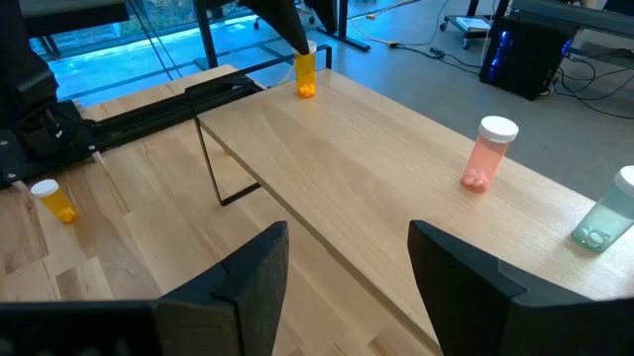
From the camera's view, which way should the red bottle seen at column 487, row 153 not be slid if it is meant to get closer to the pale green bottle seen at column 605, row 214 sideways: right or left?
Left

Turn the picture upside down. Is the pale green bottle seen at column 605, row 214 now to the right or left of the red bottle seen at column 487, row 153?
Left

